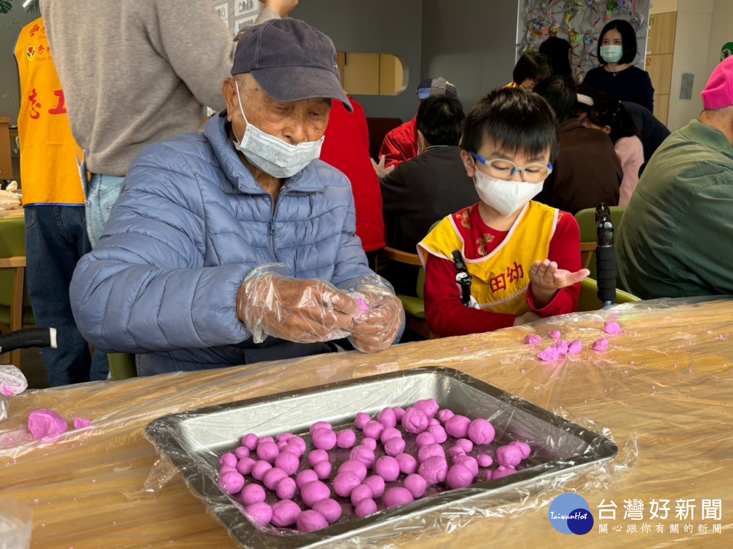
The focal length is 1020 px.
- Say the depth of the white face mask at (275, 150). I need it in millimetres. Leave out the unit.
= 1752
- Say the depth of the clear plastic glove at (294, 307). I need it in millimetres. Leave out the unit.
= 1534
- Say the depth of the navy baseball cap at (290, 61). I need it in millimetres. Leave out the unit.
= 1676
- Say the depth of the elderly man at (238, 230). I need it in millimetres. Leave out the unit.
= 1799
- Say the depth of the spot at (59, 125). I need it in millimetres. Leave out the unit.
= 2417
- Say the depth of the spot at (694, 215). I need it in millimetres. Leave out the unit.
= 2193
